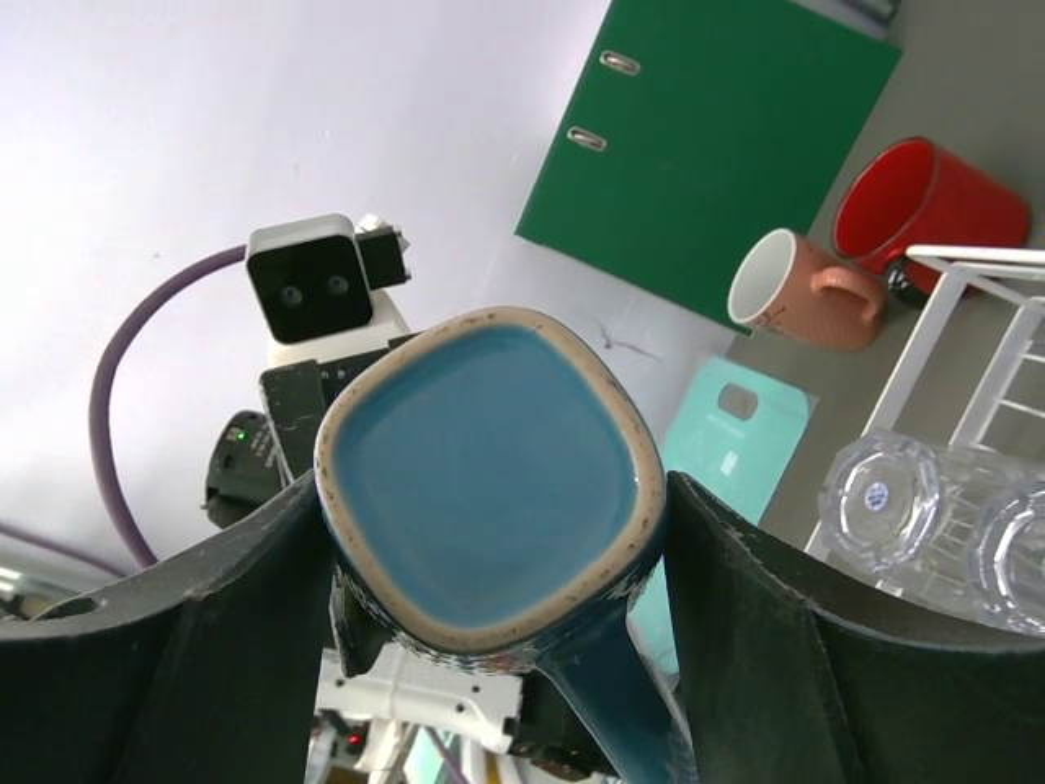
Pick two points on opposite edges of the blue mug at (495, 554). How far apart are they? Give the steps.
Physical size ≈ 5.6 cm
Opposite edges: (345, 570), (662, 537)
Size in pixels = √((662 - 345)² + (570 - 537)²) = 319 px
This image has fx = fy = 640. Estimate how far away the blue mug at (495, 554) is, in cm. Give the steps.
Distance = focal length × physical size / size in pixels = 640 × 5.6 / 319 = 11.2 cm
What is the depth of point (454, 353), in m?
0.13
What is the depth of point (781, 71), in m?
0.63
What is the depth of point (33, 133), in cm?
67.1
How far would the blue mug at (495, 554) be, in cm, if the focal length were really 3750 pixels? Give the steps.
Distance = focal length × physical size / size in pixels = 3750 × 5.6 / 319 = 65.8 cm
